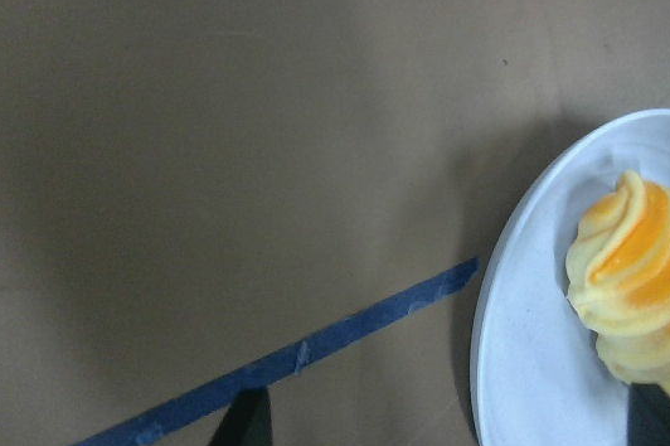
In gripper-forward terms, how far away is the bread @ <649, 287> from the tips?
6.7 centimeters
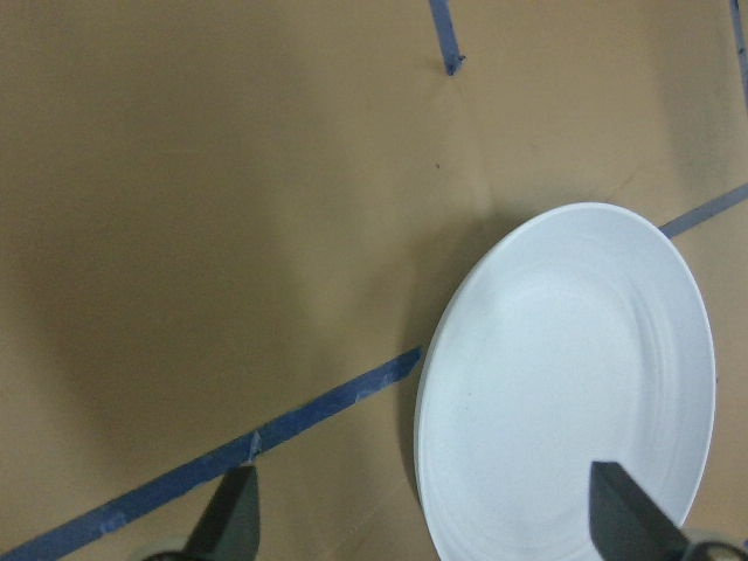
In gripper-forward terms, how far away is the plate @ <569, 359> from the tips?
12.4 centimeters
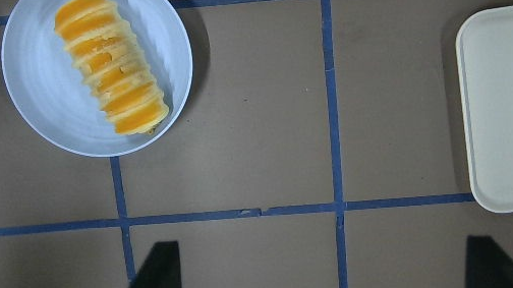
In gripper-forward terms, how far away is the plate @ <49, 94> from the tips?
35.8 centimeters
